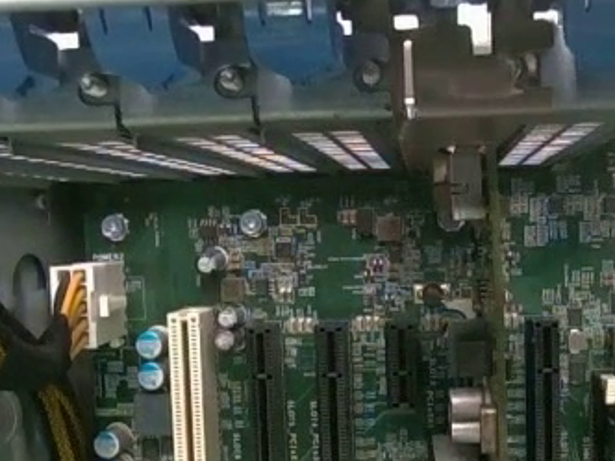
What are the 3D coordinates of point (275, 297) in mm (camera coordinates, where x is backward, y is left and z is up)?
(-220, 9, -20)

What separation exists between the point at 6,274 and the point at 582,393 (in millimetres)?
162

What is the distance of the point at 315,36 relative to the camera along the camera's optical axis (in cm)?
9.5

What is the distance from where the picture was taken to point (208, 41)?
0.109m

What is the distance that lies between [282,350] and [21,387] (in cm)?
7.3

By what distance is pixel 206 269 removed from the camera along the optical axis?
0.699 ft

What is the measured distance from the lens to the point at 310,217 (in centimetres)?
21.8

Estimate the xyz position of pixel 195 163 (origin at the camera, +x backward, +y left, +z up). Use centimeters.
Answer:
(-17.7, 2.5, 1.5)

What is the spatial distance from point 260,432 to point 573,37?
0.160 meters

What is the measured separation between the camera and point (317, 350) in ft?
0.690

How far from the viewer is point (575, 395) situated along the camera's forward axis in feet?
0.668

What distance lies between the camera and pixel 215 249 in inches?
8.77

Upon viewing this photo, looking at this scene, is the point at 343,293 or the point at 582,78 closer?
the point at 582,78

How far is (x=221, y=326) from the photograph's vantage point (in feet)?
0.711

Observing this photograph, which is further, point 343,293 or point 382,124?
point 343,293

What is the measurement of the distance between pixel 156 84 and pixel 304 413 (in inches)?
5.41

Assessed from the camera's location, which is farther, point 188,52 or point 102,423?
point 102,423

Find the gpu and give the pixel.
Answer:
(495, 371)
